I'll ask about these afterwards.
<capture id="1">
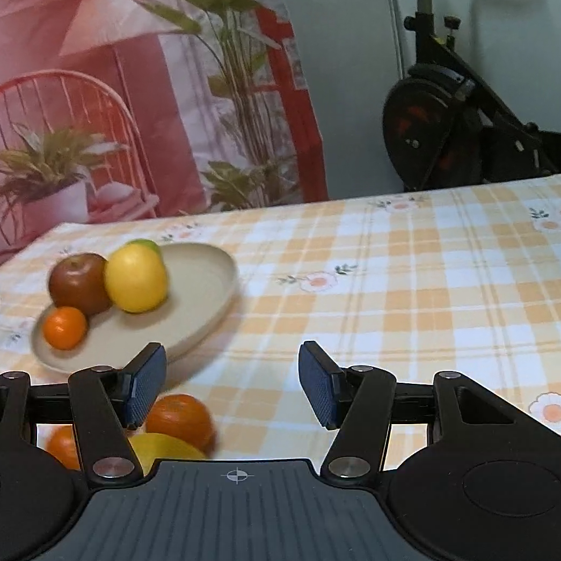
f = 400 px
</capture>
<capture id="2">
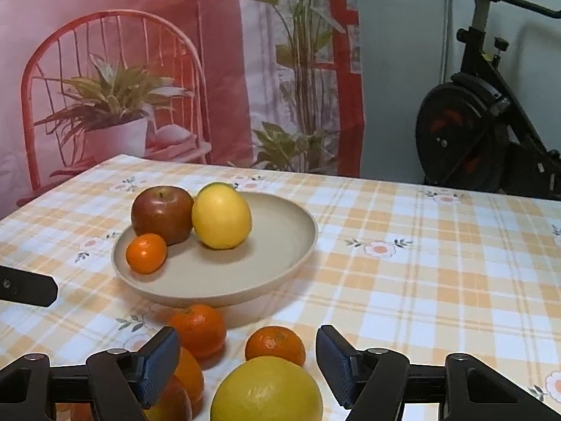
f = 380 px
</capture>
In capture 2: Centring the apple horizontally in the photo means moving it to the right.
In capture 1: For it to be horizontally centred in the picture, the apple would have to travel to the right.
